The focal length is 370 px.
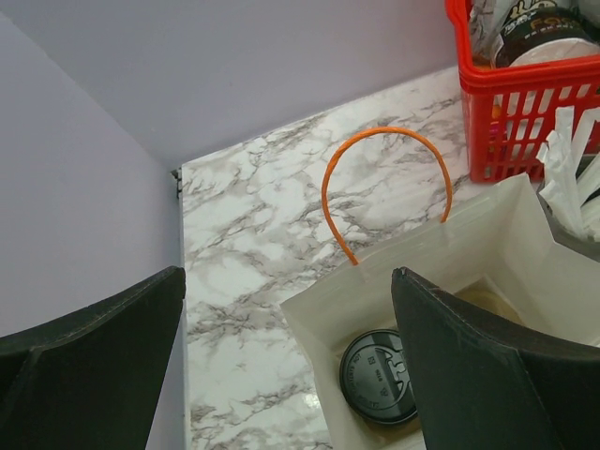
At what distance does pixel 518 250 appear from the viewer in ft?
1.032

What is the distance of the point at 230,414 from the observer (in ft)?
1.674

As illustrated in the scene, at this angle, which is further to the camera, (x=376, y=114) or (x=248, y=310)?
(x=376, y=114)

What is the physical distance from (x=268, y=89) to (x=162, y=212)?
306 millimetres

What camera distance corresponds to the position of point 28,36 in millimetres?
508

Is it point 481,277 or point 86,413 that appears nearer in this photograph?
point 86,413

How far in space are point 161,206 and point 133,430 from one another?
65.2 centimetres

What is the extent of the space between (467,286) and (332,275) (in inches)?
9.78

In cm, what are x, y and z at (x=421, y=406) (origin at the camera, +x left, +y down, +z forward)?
(-3.7, 5.5, 11.4)

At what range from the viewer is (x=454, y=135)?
0.612 meters

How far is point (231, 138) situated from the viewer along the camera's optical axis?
0.743 meters

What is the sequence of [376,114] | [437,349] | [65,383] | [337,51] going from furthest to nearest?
1. [376,114]
2. [337,51]
3. [437,349]
4. [65,383]

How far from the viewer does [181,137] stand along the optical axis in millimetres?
716

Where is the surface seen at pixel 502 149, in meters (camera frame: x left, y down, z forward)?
(-0.261, -0.104, 0.474)

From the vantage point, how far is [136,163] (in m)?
0.674

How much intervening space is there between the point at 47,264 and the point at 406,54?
64.1cm

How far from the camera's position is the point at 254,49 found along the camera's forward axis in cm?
59.2

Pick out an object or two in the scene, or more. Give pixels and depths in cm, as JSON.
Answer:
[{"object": "takeout coffee", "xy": [378, 377], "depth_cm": 35.3}]
